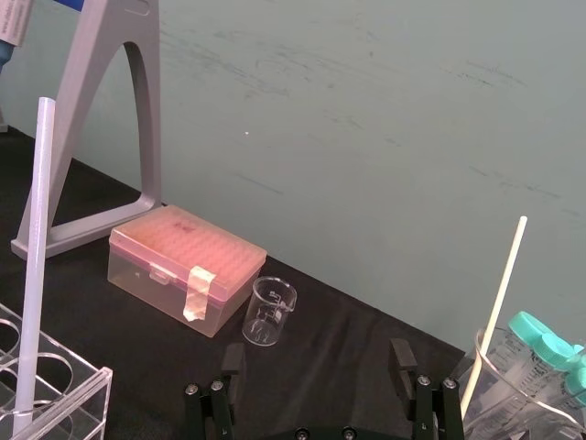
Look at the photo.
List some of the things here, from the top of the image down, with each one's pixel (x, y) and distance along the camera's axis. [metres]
1. gray pipette stand: [103, 27], 0.274 m
2. pink pipette tip box: [195, 271], 0.285 m
3. small glass beaker: [273, 299], 0.331 m
4. white plastic rod: [30, 329], 0.163 m

